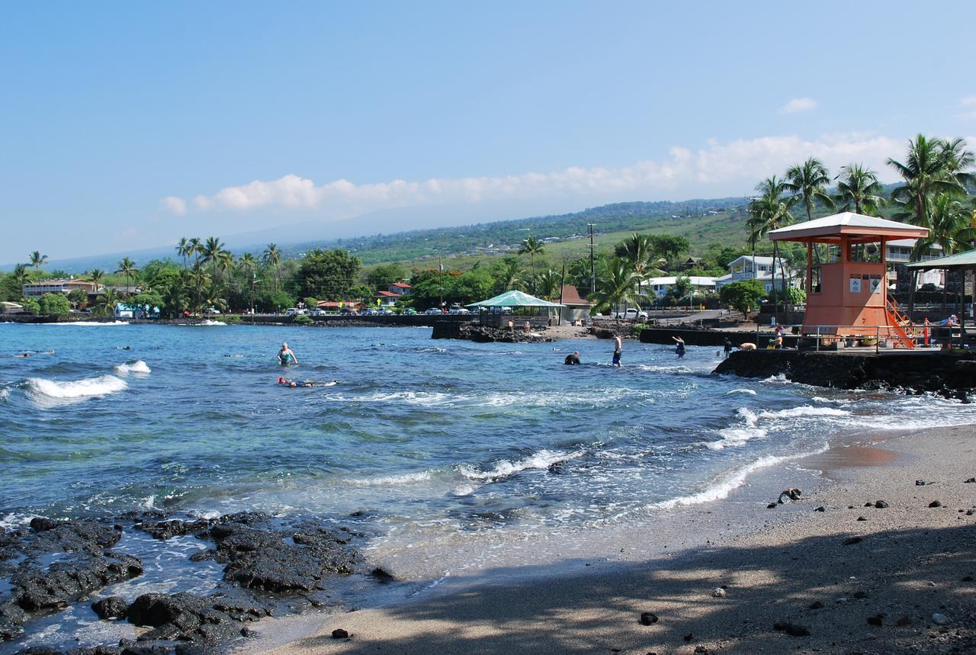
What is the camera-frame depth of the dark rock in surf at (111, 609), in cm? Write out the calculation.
Opposite edges: (90, 607), (128, 606)
Real size across the line of sight ≈ 34.4 cm
Size in pixels = sqrt((128 - 90)^2 + (607 - 606)^2) = 38 px
Focal length ≈ 810 px
Depth = focal length * real size / size in pixels = 810 * 34.4 / 38 = 733.3 cm
